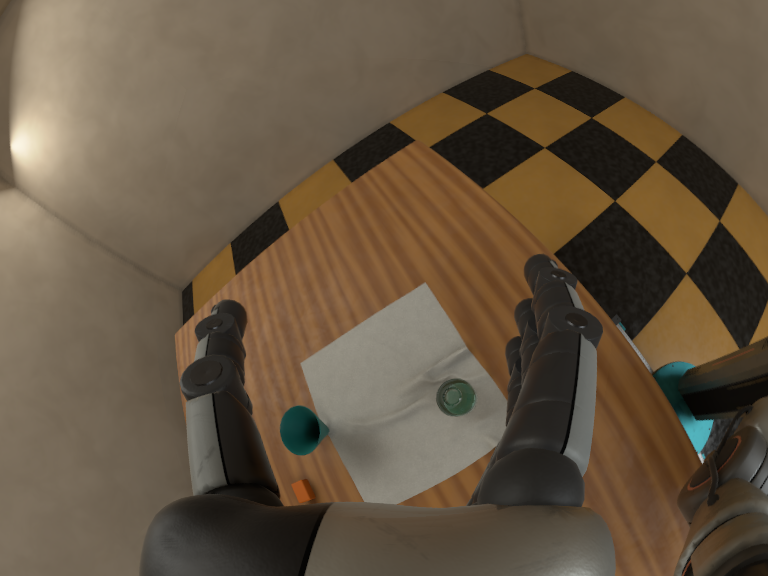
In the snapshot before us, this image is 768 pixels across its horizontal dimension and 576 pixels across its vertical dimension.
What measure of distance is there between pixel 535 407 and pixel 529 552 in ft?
0.099

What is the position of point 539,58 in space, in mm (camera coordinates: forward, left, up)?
(2039, -1589, 2346)

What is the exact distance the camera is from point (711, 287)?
0.860 meters

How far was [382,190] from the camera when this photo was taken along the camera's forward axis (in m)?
0.902

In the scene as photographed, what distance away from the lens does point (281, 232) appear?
2177 millimetres

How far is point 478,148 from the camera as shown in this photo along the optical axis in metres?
1.795

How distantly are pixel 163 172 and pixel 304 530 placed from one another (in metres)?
2.474

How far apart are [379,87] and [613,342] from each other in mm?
2361

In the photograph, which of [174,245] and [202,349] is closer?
[202,349]

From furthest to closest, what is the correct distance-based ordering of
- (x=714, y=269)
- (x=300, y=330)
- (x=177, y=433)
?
(x=177, y=433) → (x=714, y=269) → (x=300, y=330)

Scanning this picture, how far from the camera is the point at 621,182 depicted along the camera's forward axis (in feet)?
4.258

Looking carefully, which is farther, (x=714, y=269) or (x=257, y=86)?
(x=257, y=86)

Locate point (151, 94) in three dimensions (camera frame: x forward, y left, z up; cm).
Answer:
(119.0, 153.5, 127.7)

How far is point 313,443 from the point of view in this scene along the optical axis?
1.926ft

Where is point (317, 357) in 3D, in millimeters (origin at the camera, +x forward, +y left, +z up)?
(741, 175, -183)

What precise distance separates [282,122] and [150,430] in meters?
2.394

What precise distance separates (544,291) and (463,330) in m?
0.561

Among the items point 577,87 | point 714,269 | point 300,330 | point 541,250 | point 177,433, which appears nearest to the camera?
point 541,250

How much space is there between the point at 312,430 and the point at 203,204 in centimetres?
217.7

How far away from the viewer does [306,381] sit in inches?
28.53

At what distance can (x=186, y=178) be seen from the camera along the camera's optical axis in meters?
1.788

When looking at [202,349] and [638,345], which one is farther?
[638,345]

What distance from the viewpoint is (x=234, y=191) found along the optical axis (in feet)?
6.897
